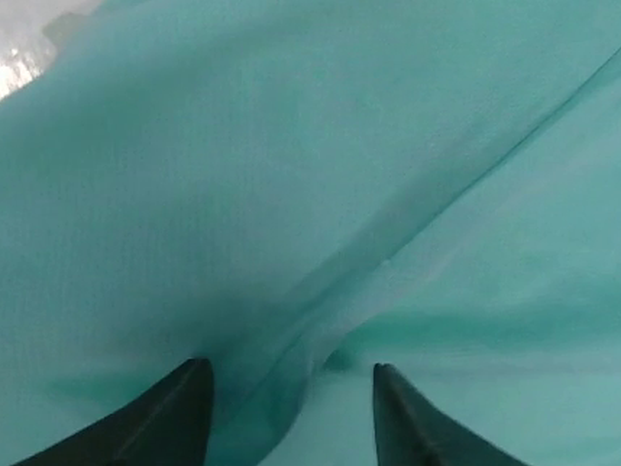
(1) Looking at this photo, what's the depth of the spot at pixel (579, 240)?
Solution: Seen from the camera, the spot at pixel (579, 240) lies at a depth of 7.2 inches.
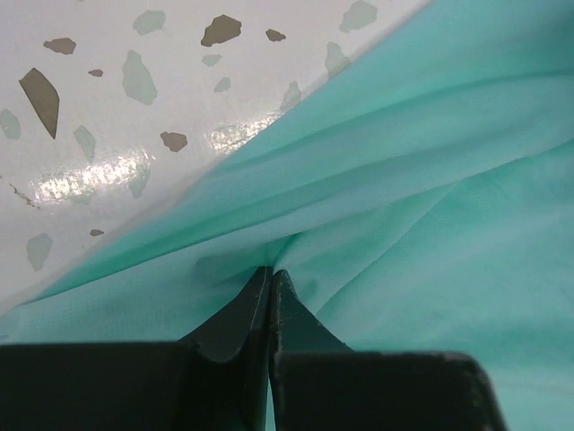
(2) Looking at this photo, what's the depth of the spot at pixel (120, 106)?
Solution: Seen from the camera, the spot at pixel (120, 106) lies at a depth of 5.8 inches.
